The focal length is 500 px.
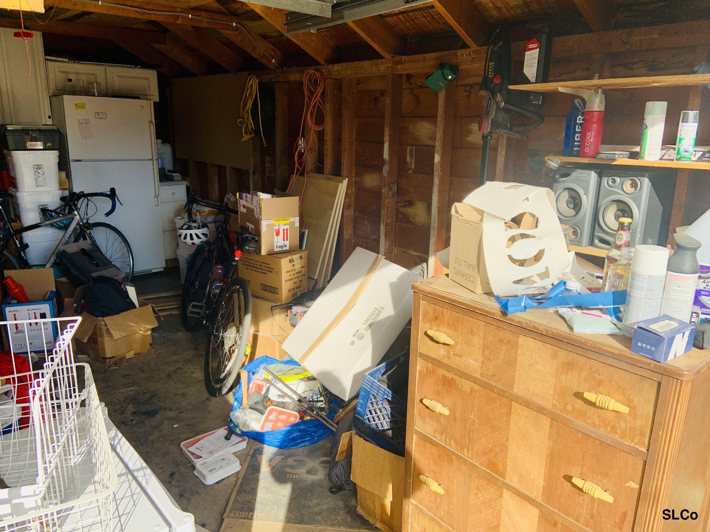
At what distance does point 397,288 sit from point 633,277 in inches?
55.9

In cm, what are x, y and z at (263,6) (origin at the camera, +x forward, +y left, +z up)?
(317, 58, 165)

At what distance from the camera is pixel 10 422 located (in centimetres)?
126

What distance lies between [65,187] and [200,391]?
2530mm

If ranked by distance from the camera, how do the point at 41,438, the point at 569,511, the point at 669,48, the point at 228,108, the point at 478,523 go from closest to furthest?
1. the point at 41,438
2. the point at 569,511
3. the point at 478,523
4. the point at 669,48
5. the point at 228,108

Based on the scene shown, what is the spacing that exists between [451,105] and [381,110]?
0.64 m

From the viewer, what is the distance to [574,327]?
1.39 metres

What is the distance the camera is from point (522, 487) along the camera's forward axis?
157 cm

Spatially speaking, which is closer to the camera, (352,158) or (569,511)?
(569,511)

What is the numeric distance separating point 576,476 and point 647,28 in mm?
1795

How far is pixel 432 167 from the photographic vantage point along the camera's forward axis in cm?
316

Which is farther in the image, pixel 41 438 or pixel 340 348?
pixel 340 348

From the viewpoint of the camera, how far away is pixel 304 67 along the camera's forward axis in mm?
3898

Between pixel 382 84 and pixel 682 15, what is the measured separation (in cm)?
179

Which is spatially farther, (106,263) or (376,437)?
(106,263)

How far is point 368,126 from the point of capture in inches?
140

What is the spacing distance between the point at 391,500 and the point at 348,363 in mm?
732

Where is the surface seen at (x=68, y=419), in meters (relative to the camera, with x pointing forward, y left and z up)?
(1.18, 0.68, -0.36)

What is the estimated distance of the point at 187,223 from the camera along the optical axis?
14.7 ft

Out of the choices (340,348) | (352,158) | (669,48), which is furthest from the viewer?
(352,158)

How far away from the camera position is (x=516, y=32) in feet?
8.46

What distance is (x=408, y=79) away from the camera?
3221mm

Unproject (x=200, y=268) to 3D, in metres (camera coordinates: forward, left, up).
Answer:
(4.11, 1.27, -0.02)
